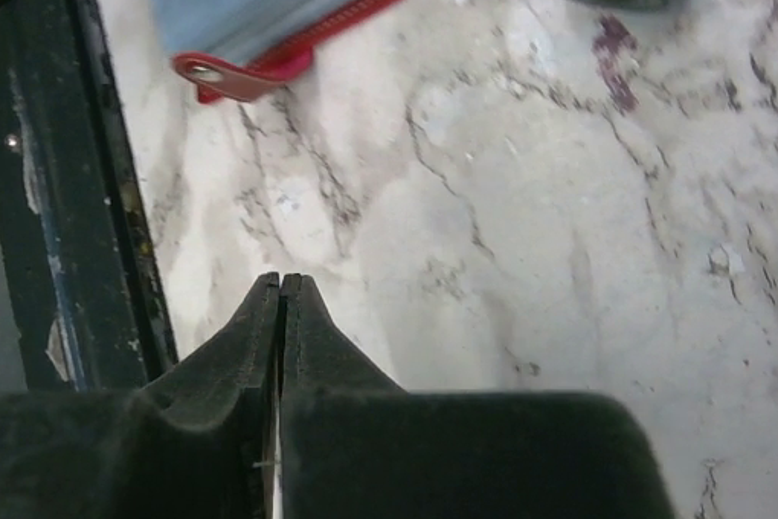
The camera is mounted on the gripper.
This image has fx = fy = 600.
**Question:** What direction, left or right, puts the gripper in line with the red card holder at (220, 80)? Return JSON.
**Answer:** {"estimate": "left"}

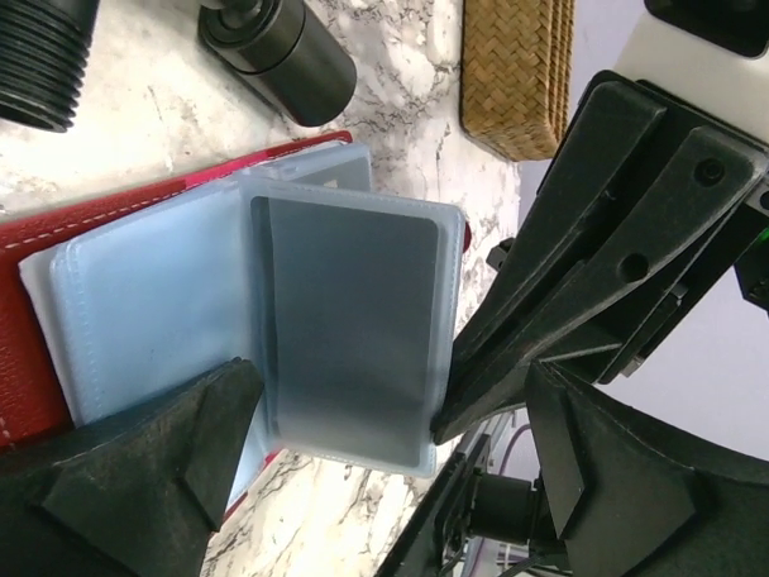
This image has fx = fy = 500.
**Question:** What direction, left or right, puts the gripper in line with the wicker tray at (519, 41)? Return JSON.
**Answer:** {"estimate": "right"}

